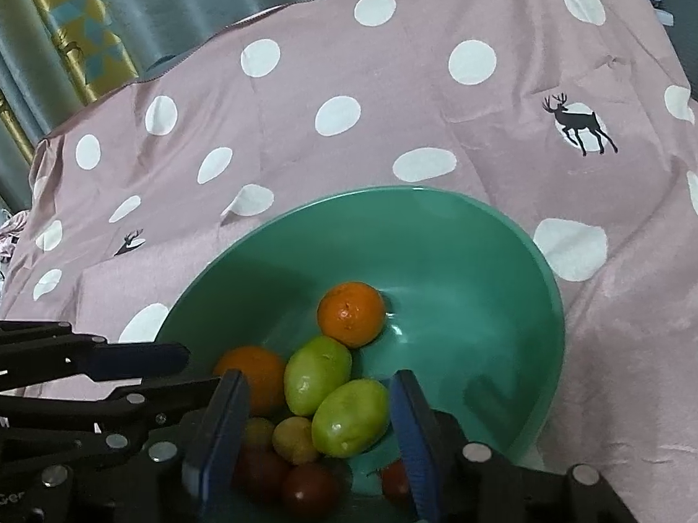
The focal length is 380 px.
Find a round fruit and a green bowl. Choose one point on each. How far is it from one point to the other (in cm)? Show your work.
Round fruit: pixel (352, 311), depth ~ 22.4 cm
Green bowl: pixel (475, 313), depth ~ 21.1 cm
Gap across the image ~ 7.3 cm
Depth gap = 22.4 - 21.1 = 1.3 cm
Distance = sqrt(gap across the image**2 + depth gap**2) = sqrt(7.3**2 + 1.3**2) = 7.4 cm
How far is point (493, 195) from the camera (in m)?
0.306
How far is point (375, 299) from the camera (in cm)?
22.8
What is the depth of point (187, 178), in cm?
56.6
